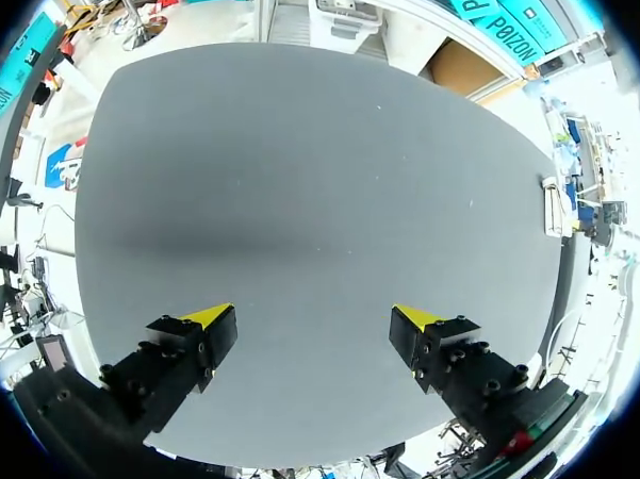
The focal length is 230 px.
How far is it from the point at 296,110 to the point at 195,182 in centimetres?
14.3

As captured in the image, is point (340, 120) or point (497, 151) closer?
point (340, 120)

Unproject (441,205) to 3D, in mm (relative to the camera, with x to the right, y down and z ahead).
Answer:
(170, -45, 281)

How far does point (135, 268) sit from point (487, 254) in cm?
51.7

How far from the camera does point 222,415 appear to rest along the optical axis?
0.229 metres

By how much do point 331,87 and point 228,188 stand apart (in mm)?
182

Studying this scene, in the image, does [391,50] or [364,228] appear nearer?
[364,228]

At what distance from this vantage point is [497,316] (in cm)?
33.1

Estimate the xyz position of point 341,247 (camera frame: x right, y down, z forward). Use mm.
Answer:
(24, 9, 252)

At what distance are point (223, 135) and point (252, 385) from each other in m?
0.308

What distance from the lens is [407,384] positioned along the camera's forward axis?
28.8cm

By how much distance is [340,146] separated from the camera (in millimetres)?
247

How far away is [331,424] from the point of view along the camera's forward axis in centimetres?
26.5

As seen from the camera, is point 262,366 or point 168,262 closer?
point 168,262

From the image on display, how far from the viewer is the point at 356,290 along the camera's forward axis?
25.8 centimetres

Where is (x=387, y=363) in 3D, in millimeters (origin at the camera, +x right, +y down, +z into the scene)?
(96, 176, 275)

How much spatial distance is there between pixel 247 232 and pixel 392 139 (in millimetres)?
211

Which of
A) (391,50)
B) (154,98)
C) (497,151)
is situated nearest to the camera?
(154,98)

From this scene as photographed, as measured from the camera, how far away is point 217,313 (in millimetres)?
97

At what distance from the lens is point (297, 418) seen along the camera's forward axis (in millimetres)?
253

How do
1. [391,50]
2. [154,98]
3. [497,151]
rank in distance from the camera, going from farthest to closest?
[391,50] → [497,151] → [154,98]

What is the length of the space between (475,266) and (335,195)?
26.0 cm

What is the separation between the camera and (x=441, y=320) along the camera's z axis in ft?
0.278
